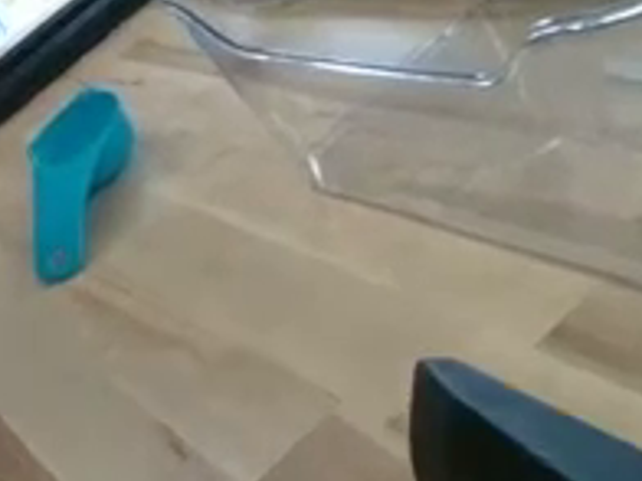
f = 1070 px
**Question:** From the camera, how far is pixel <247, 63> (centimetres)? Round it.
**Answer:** 42 centimetres

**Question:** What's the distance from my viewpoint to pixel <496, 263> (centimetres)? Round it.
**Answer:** 38 centimetres

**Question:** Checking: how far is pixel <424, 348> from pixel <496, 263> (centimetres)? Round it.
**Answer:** 4 centimetres

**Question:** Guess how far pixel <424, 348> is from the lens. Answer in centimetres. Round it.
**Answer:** 37 centimetres

